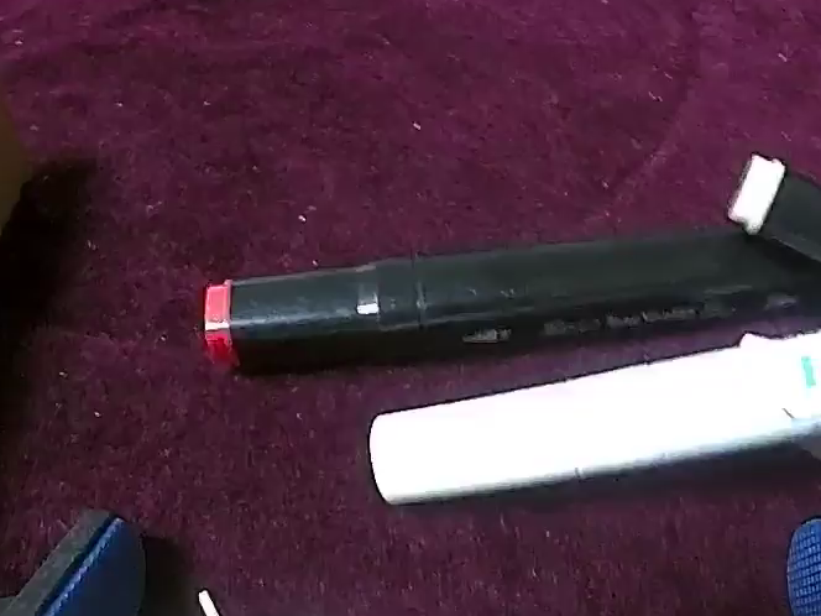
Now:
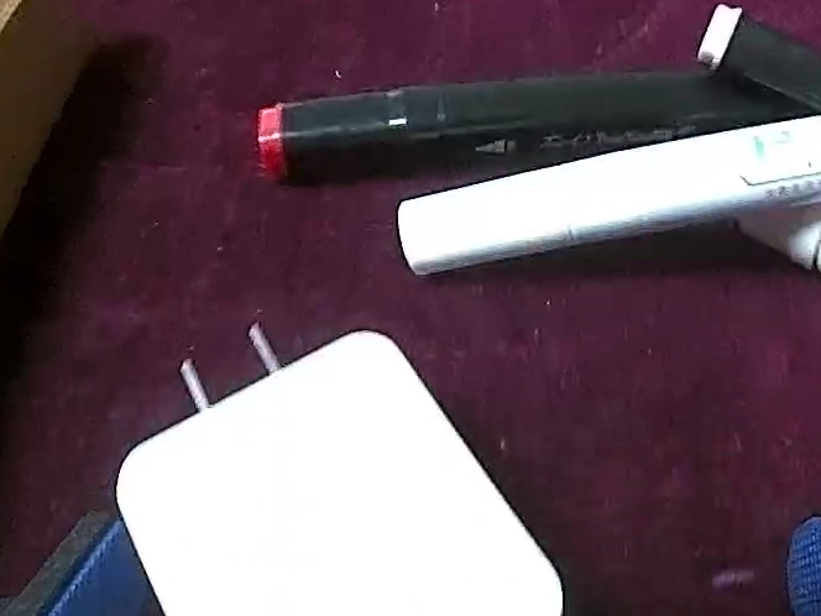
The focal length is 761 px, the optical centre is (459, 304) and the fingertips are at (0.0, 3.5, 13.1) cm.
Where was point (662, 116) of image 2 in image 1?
[683, 291]
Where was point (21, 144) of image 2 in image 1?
out of view
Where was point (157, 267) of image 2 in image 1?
[99, 472]
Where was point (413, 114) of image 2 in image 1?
[388, 299]
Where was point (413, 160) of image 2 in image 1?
[390, 349]
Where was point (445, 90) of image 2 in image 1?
[426, 265]
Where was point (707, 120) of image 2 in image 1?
[735, 295]
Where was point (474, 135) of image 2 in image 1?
[460, 324]
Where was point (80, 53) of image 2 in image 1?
[17, 177]
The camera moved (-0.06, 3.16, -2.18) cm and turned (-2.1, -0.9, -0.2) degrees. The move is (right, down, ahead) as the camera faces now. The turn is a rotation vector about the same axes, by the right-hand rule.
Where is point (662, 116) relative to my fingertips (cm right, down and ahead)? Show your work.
Same point in image 1: (683, 291)
Lens distortion: small
Without the rotation = (683, 291) rotated by (2.1, 0.9, 0.2) degrees = (696, 264)
Disparity in y = 264 − 116 = 148 px
Pixels from centre = 264 − 304 = -40 px
Depth = (focal length × move down − pixels from centre × move ahead) / disparity = (761 × 3.16 − (-40) × (-2.18)) / 148 = (2404.76 − 87.2) / 148 = 2317.56 / 148 = 15.7 cm
Right of the camera ≈ 4.4 cm
Down from the camera ≈ -4.0 cm
Offset = (right, down, depth) − fingertips = (4.4, -4.0, 15.7) − (0.0, 3.5, 13.1) = (4.4, -7.5, 2.6) cm
Would closing now pinch that exact spot? no
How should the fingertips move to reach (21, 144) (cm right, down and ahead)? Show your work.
Same point in image 1: out of view, so can't triangulate
Depth ≈ 15.0 cm
Right of the camera ≈ -10.0 cm
Down from the camera ≈ -3.7 cm
Offset = (right, down, depth) − fingertips = (-10.0, -3.7, 15.0) − (0.0, 3.5, 13.1) = (-10.0, -7.2, 1.9) cm
Would closing now pinch that exact spot? no
